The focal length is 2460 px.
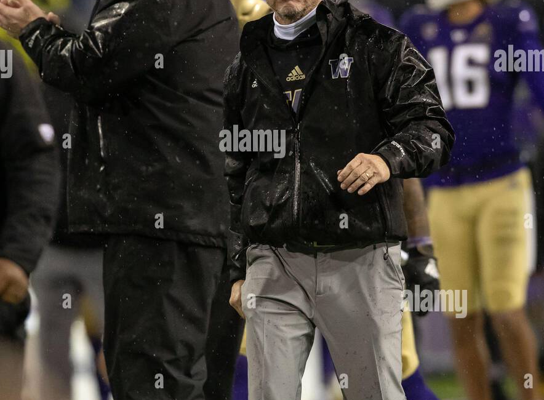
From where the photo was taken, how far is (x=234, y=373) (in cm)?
790

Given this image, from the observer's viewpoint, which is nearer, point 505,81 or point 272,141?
point 272,141

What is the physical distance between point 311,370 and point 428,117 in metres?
3.73

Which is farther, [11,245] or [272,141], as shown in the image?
[11,245]

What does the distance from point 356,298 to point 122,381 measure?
108 cm

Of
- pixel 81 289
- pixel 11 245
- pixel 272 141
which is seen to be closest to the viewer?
pixel 272 141

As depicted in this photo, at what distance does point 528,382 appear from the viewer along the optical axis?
9.15 metres

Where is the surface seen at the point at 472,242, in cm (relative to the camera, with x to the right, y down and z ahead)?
(81, 17, 995)

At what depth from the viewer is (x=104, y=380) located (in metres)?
9.43

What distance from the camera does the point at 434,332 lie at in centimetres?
1056

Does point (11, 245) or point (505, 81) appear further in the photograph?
point (505, 81)

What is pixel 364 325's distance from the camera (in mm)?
6084

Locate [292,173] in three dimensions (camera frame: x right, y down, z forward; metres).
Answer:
(0.05, -0.07, 6.25)

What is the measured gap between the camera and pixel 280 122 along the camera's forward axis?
20.8ft

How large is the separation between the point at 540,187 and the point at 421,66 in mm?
4130

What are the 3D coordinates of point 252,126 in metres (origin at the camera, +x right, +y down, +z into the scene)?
(-0.05, -0.19, 6.44)

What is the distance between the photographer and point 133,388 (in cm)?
692

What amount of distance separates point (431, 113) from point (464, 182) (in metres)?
3.81

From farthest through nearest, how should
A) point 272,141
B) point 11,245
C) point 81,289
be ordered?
point 81,289 → point 11,245 → point 272,141

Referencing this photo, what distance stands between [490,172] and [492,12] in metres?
0.64

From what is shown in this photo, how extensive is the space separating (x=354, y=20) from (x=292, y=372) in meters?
0.94

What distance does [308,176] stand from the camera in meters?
6.22

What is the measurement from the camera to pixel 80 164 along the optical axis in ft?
23.6
